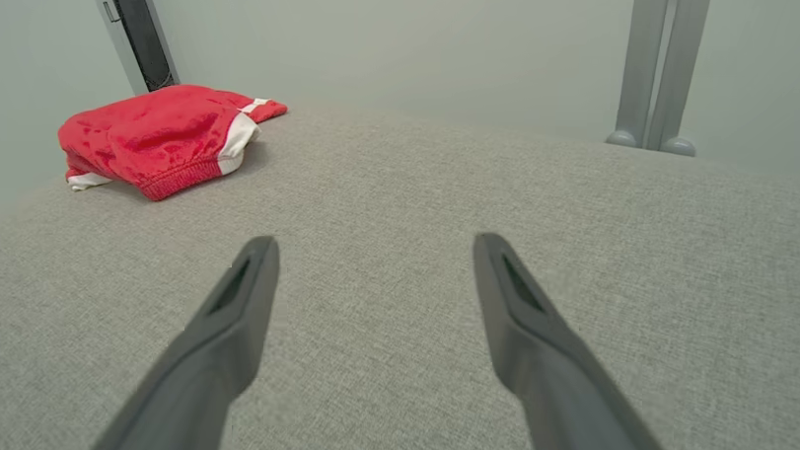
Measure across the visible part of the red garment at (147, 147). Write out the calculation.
True span ≈ 22.0 cm
Edge pixels: (68, 172), (285, 106)
Span in the image = √((285 − 68)² + (172 − 106)²) = 227 px
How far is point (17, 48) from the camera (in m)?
0.773
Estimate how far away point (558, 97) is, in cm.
68.4
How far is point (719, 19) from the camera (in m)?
0.533
